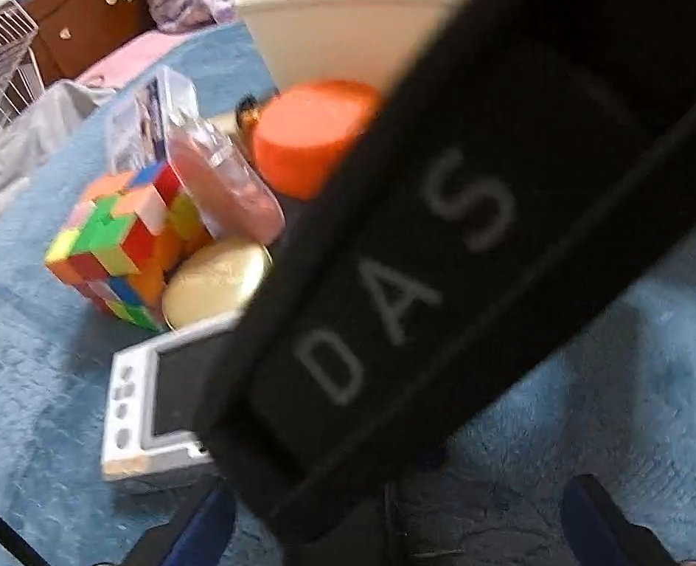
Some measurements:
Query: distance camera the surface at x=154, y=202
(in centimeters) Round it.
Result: I'd estimate 17 centimeters.
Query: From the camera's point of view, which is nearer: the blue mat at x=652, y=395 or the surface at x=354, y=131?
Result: The blue mat at x=652, y=395 is the nearer one.
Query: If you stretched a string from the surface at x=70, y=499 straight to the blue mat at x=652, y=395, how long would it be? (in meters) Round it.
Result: Just about 0.24 meters.
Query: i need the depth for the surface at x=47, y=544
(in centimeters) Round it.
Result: Its depth is about 15 centimeters.
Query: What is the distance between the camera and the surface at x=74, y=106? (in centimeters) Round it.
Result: Close to 80 centimeters.
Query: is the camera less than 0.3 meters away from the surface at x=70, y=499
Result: Yes
